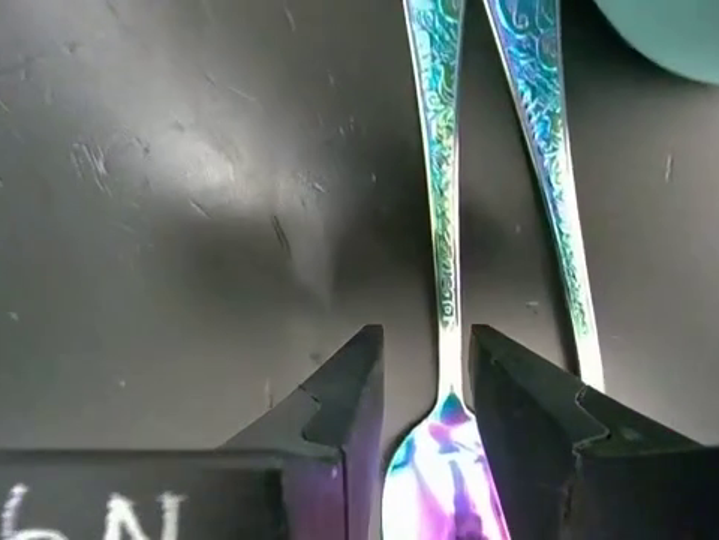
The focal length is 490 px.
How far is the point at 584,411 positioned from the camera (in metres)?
0.065

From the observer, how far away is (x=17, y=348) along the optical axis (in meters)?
0.139

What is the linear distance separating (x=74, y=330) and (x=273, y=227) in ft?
0.203

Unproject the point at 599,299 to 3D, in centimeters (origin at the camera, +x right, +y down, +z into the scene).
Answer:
(6.7, 0.8, 13.1)

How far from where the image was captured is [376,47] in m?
0.121

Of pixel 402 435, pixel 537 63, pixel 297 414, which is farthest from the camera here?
pixel 402 435

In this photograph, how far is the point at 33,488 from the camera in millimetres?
37

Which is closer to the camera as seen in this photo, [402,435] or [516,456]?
[516,456]

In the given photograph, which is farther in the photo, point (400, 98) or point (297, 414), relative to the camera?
point (400, 98)

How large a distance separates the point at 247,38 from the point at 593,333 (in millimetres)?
120

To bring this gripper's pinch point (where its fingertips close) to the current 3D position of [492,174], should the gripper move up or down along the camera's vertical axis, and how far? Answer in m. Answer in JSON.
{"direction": "up", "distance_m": 0.043}

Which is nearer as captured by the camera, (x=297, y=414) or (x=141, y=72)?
(x=297, y=414)

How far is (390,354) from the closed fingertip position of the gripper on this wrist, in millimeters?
31

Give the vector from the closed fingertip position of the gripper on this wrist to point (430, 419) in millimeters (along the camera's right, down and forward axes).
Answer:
(2, 24, 28)

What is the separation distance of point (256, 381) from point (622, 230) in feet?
0.359

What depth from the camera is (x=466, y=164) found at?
0.126 metres

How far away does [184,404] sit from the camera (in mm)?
141

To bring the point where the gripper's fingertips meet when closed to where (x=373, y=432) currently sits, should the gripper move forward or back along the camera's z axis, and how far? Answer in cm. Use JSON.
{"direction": "back", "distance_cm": 2.3}

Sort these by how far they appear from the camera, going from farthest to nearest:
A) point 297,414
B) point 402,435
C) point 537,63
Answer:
point 402,435
point 537,63
point 297,414

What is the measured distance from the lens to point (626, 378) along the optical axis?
13.6cm

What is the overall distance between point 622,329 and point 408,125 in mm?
82

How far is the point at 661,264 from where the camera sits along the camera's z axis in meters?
0.129

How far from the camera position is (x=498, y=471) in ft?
0.285

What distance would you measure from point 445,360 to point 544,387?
0.205ft

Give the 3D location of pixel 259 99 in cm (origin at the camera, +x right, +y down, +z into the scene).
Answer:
(-2.5, -4.3, 12.4)

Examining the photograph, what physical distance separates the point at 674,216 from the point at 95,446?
17.5cm

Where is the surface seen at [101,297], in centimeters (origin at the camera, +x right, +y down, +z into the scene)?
(-6.9, 0.7, 13.5)
